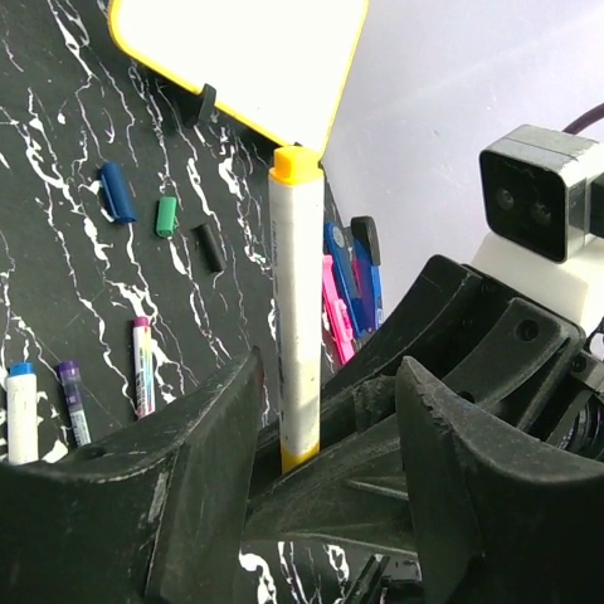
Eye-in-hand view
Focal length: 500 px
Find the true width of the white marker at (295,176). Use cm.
1.2 cm.
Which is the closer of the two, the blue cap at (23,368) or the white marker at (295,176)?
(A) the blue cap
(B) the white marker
(B) the white marker
